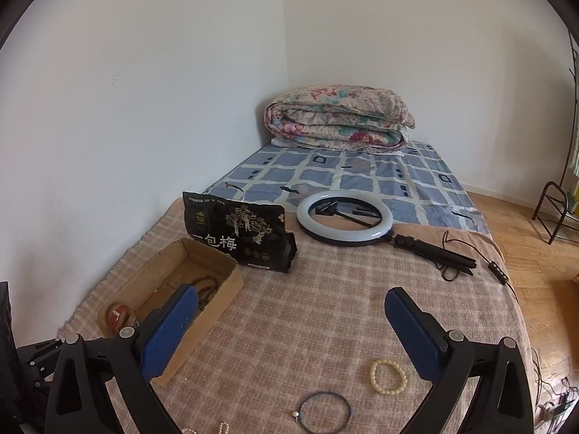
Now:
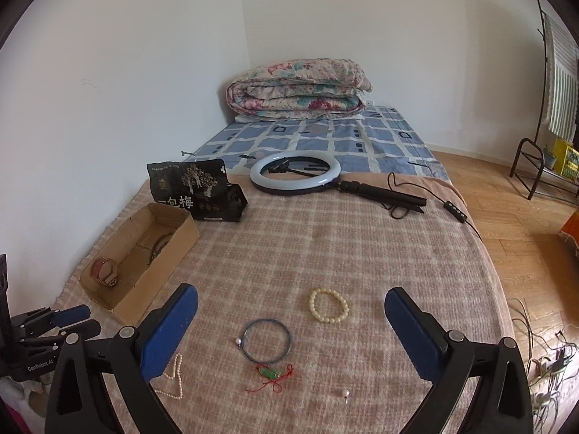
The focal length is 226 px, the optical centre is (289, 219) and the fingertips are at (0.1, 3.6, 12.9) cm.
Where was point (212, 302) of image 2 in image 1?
[263, 369]
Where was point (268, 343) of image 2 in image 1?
[328, 416]
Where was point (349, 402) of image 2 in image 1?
out of view
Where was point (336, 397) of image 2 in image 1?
out of view
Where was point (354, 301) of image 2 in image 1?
[412, 371]
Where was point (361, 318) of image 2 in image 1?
[417, 388]
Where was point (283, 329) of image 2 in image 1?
[343, 402]
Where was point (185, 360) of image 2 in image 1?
[233, 429]
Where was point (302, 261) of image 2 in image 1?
[362, 329]
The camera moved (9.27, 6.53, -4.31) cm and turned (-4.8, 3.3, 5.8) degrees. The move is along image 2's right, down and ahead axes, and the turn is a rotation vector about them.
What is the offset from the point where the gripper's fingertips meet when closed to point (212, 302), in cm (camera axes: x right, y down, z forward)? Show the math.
Match in image 1: (263, 369)
Lens distortion: too large to triangulate
Depth by eye ≈ 33.6 cm
Right of the camera ≈ -12.6 cm
Down from the camera ≈ 13.4 cm
Offset = (right, down, depth) − fingertips = (-12.6, 13.4, 33.6) − (0.1, 3.6, 12.9) = (-12.7, 9.8, 20.7) cm
Between the fingers? no
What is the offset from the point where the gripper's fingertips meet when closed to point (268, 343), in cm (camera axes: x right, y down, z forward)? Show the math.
Match in image 1: (328, 416)
Lens distortion: too large to triangulate
Depth by eye ≈ 28.0 cm
Right of the camera ≈ -2.9 cm
Down from the camera ≈ 17.2 cm
Offset = (right, down, depth) − fingertips = (-2.9, 17.2, 28.0) − (0.1, 3.6, 12.9) = (-3.0, 13.6, 15.1) cm
Between the fingers? no
